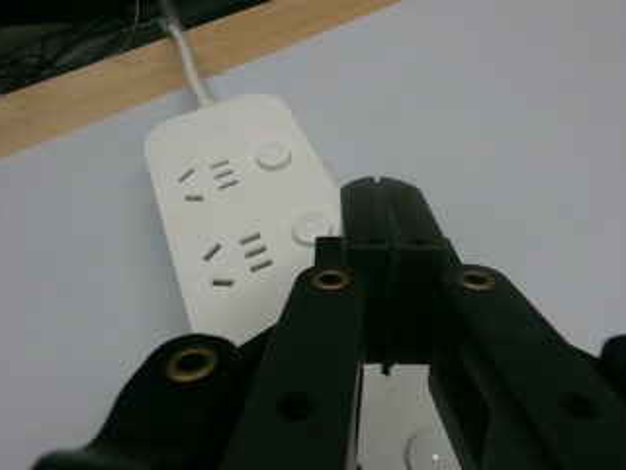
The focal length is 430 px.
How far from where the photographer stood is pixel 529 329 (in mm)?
63

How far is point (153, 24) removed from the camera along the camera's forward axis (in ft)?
4.990

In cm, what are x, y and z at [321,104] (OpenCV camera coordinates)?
(0.6, -7.6, 24.9)

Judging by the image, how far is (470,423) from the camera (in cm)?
6.6

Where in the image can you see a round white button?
(310,230)

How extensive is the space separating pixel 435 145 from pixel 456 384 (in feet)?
0.563

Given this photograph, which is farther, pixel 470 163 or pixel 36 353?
pixel 470 163

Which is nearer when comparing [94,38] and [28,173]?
[28,173]

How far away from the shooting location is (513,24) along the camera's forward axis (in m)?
0.279

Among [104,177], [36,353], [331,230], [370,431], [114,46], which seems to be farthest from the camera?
[114,46]

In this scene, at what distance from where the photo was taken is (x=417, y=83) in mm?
252

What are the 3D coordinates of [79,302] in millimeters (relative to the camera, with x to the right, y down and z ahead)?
(-100, 29, 190)

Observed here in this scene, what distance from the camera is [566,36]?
26.7 cm

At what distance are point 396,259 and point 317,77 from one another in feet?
0.690

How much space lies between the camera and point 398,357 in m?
0.086

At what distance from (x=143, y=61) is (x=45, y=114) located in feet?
0.253

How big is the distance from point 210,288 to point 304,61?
0.182 metres

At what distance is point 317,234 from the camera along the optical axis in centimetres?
15.5
